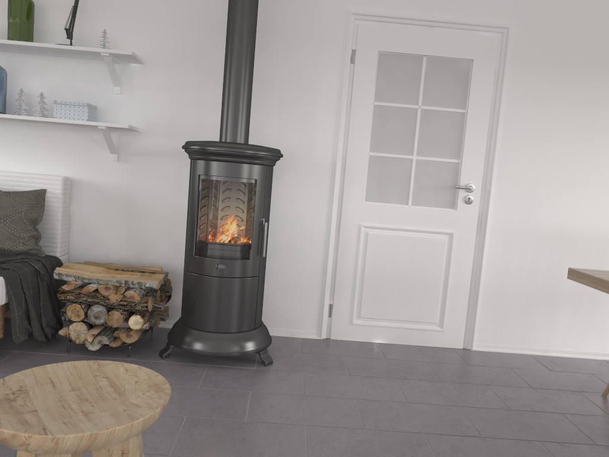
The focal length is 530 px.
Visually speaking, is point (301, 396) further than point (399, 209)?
No

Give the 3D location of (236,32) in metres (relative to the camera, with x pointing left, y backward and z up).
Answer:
(0.36, -2.81, 1.04)

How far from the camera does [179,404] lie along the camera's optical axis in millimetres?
2325

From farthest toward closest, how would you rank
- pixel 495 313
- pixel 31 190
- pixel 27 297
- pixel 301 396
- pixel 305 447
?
1. pixel 495 313
2. pixel 31 190
3. pixel 27 297
4. pixel 301 396
5. pixel 305 447

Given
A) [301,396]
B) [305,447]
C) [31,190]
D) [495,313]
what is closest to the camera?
[305,447]

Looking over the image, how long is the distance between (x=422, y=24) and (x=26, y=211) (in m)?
2.60

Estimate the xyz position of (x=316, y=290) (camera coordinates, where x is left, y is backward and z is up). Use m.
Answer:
(-0.08, -3.41, -0.40)

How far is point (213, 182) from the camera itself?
2.74m

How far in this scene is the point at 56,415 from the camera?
1.19 m

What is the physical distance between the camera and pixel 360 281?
11.2ft

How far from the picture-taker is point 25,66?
3228mm

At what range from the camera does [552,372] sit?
10.3ft

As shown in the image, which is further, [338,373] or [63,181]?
[63,181]

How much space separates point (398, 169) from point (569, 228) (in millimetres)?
1174

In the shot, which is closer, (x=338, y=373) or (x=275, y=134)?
(x=338, y=373)

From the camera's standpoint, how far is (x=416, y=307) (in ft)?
11.3

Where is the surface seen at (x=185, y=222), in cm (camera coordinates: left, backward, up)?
(75, -335, 4)

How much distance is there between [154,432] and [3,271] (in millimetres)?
1270

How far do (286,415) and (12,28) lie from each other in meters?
5.57

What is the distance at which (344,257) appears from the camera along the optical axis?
11.2 feet

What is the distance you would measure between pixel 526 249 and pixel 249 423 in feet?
7.13

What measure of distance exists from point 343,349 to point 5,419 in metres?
2.33

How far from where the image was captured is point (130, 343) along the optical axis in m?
2.84
